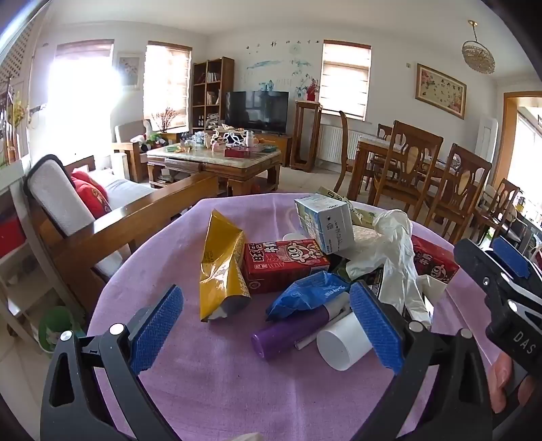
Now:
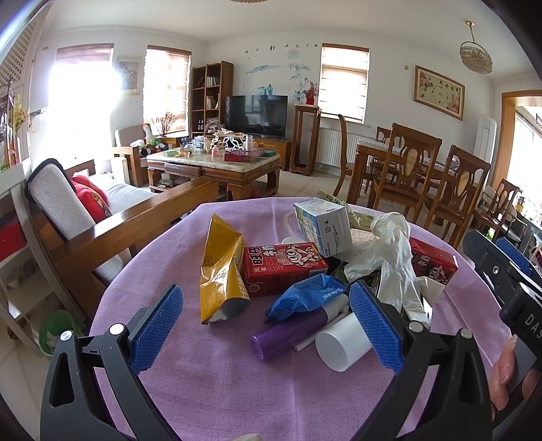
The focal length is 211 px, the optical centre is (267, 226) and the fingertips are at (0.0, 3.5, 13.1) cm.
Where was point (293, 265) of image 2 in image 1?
[294, 262]
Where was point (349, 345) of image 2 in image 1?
[350, 344]
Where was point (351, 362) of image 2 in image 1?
[352, 361]
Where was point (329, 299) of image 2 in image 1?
[331, 297]
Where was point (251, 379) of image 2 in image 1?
[251, 377]
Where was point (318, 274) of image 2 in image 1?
[320, 271]
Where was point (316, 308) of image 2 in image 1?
[318, 306]
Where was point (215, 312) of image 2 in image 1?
[215, 309]
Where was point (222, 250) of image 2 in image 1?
[222, 246]
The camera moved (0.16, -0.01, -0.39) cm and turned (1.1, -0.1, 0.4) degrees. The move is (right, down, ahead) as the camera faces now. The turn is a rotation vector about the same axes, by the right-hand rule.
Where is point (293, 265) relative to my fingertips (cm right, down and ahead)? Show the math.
Match in image 1: (294, 262)
Lens distortion: small
Without the rotation = (294, 262) rotated by (-1.1, 0.1, -0.4) degrees = (295, 266)
Disparity in x = 295 - 293 = 2 px, too small to triangulate
Depth by eye ≈ 22.0 cm
Right of the camera = (x - centre x) · depth / focal length = (293 - 267) · 22.0 / 211 = 2.7 cm
Down from the camera = (y - centre y) · depth / focal length = (265 - 226) · 22.0 / 211 = 4.1 cm
Offset = (right, down, depth) - fingertips = (2.7, 4.1, 22.0) - (0.0, 3.5, 13.1) = (2.7, 0.6, 8.9) cm
Between the fingers? no
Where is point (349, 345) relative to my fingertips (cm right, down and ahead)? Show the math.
Match in image 1: (350, 344)
Lens distortion: too large to triangulate
Depth by eye ≈ 14.4 cm
Right of the camera ≈ 6.8 cm
Down from the camera ≈ 9.8 cm
Offset = (right, down, depth) - fingertips = (6.8, 9.8, 14.4) - (0.0, 3.5, 13.1) = (6.8, 6.3, 1.3) cm
Between the fingers? no
